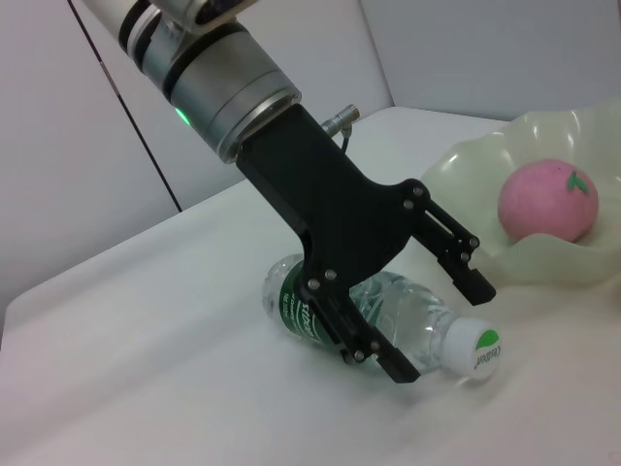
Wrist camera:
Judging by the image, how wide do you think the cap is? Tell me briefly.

0.031m wide.

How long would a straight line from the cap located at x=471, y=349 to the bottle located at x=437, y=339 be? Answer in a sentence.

The distance is about 0.023m.

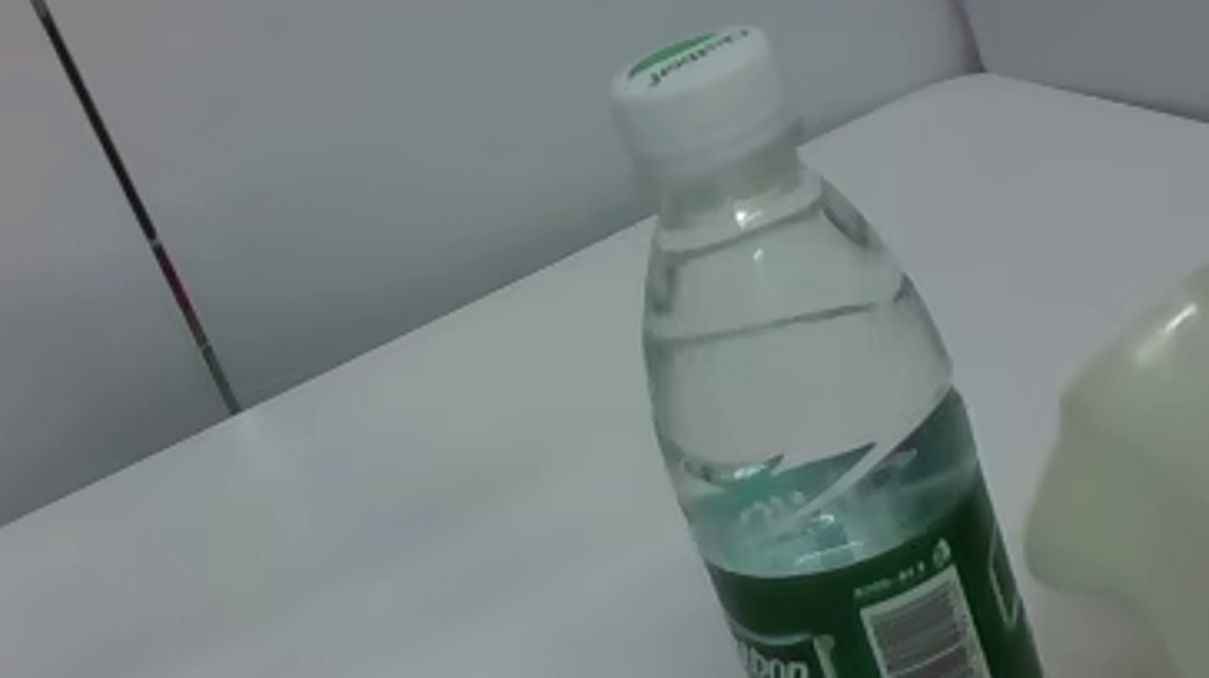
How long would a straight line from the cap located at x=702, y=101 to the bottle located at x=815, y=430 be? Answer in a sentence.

The distance is about 0.065m.

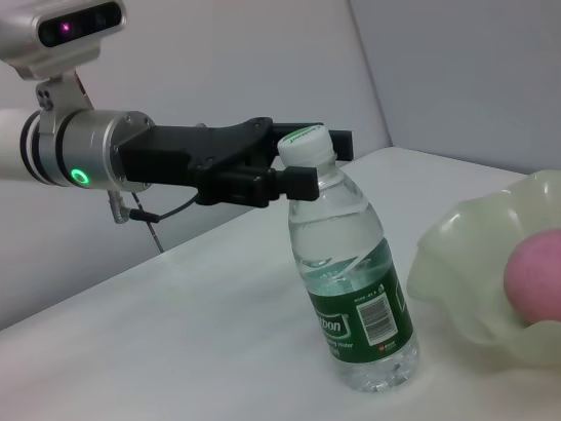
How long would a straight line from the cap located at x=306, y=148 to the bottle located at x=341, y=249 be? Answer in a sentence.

The distance is about 0.064m.

